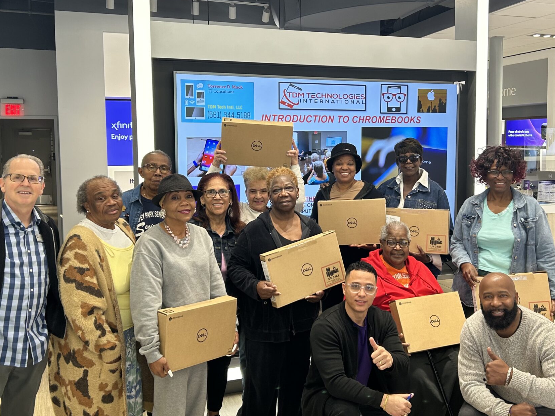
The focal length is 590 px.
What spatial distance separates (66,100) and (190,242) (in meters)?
5.63

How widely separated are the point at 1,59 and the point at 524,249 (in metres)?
9.31

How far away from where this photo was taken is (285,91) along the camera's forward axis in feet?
14.0

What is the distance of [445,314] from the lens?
316 cm

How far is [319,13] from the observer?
8.70 meters

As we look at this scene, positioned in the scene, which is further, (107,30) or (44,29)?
(44,29)

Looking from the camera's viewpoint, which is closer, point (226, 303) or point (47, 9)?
point (226, 303)

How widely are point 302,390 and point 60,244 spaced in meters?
1.44

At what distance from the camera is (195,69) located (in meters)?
4.09

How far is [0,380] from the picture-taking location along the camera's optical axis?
8.30 ft

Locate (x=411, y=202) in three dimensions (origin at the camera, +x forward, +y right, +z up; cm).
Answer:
(367, 85, 3)

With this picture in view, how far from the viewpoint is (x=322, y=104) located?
14.2ft

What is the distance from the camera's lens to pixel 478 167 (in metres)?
3.43

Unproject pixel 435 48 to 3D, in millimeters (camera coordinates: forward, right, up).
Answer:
(4436, 1225, 1239)

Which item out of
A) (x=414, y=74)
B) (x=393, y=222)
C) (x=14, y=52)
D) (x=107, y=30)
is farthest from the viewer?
(x=14, y=52)

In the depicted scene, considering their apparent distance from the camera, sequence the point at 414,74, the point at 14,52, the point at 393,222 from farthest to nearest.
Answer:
the point at 14,52
the point at 414,74
the point at 393,222

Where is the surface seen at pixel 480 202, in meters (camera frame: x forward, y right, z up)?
(3.38, 1.20, 0.03)

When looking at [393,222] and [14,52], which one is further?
[14,52]

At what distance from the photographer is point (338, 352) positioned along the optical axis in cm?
284

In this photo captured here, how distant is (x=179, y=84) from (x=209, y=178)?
108 centimetres

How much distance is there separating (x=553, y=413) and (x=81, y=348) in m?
2.11

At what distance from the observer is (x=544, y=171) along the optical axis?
24.6 ft

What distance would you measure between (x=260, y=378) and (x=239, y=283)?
0.50m
